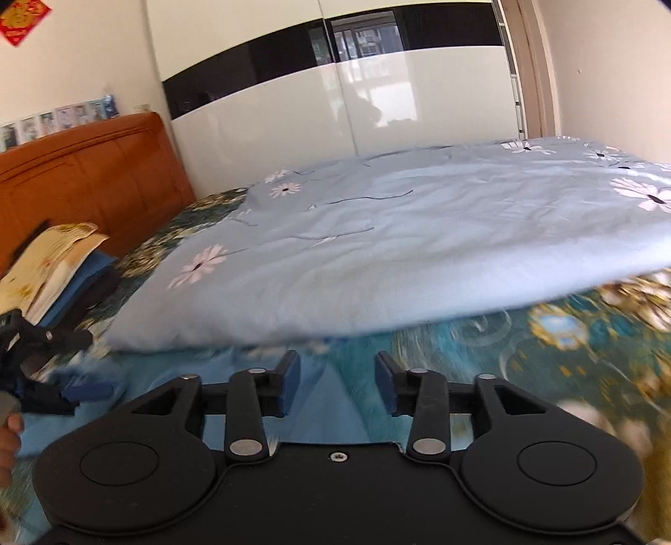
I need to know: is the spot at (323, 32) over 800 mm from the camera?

Yes

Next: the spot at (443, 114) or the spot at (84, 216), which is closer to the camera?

The spot at (84, 216)

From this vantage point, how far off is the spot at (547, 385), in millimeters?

243 mm

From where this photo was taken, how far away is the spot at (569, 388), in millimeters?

228 mm

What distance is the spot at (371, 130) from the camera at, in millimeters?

1563 mm

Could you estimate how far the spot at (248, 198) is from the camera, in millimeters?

1105 mm

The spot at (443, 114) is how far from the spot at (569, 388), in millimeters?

1639 mm

